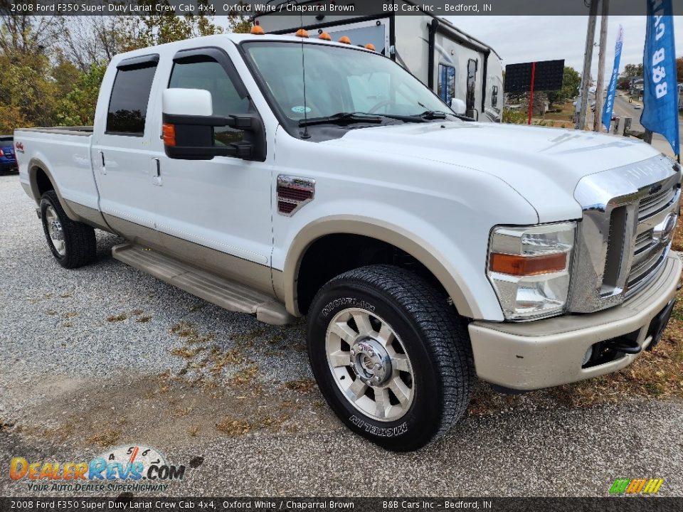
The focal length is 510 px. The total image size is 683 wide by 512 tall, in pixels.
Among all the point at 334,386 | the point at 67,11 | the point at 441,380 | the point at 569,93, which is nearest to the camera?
the point at 441,380

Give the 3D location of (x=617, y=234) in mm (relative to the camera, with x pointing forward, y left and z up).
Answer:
(2051, -1121, 88)

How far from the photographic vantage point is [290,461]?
7.90 ft

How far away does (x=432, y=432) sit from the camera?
2.22m

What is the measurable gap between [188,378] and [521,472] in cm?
200

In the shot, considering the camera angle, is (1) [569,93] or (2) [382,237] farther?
(1) [569,93]

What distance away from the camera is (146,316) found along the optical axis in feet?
13.6

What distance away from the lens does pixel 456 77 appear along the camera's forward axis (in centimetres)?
949

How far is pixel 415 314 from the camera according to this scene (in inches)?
83.8

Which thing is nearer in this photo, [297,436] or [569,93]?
[297,436]

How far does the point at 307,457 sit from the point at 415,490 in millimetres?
533

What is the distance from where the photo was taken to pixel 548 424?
8.67 feet

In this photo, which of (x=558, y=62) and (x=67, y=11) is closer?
(x=558, y=62)

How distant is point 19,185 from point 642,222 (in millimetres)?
13965

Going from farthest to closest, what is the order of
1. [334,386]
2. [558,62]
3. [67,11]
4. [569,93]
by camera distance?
1. [569,93]
2. [67,11]
3. [558,62]
4. [334,386]

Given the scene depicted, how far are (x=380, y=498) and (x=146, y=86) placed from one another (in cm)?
315

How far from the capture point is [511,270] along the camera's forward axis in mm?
1899

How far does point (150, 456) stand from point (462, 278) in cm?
173

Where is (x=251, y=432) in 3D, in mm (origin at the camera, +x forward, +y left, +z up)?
(2629, 468, -915)

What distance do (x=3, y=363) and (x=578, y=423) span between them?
11.8ft

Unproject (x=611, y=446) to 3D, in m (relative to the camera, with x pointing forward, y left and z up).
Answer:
(2.47, -1.32, -0.93)

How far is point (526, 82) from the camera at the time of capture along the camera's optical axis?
14633mm

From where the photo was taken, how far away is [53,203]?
5148mm
